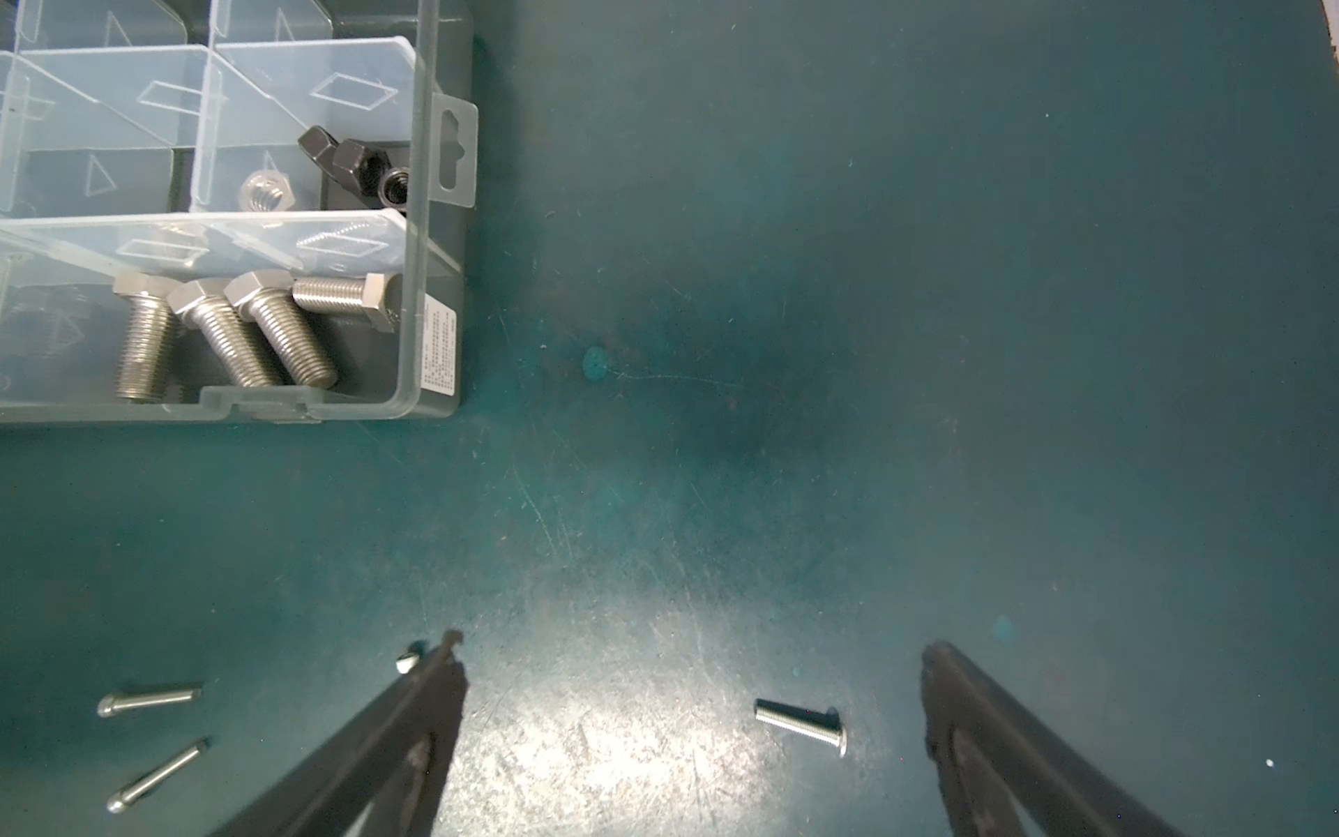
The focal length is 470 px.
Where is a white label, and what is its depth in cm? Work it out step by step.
Pixel: (439, 318)
Edges: (437, 392), (438, 301)
Size in pixels = sqrt((438 - 437)**2 + (392 - 301)**2) = 91 px
Physical size ~ 3.5 cm
Depth = focal length * physical size / size in pixels = 470 * 3.5 / 91 = 18.1 cm
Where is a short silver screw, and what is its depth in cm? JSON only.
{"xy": [258, 291], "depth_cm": 19.9}
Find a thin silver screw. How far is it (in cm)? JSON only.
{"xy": [825, 734], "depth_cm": 19.7}
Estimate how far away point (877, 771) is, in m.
0.20
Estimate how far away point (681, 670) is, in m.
0.20
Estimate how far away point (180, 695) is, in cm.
20.3
